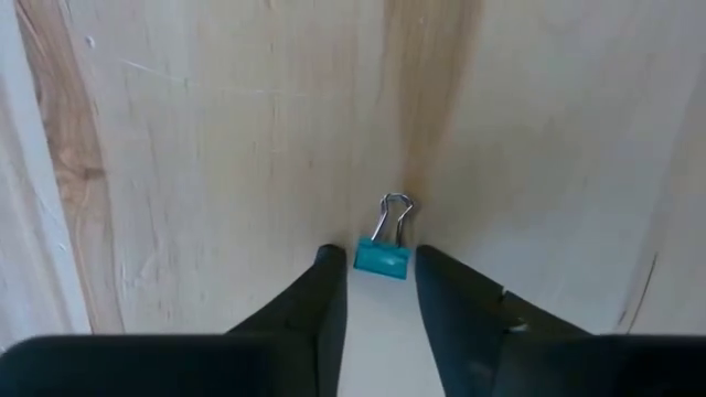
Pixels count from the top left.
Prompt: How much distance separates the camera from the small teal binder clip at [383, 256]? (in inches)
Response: 4.1 in

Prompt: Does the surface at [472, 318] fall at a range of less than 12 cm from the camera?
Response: Yep

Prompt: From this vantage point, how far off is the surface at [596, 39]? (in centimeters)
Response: 8.9 cm

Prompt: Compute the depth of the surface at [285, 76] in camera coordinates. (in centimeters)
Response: 9.3 cm

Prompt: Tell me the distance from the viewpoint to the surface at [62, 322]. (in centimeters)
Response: 11.9 cm

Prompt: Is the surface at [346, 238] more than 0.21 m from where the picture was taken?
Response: Nope

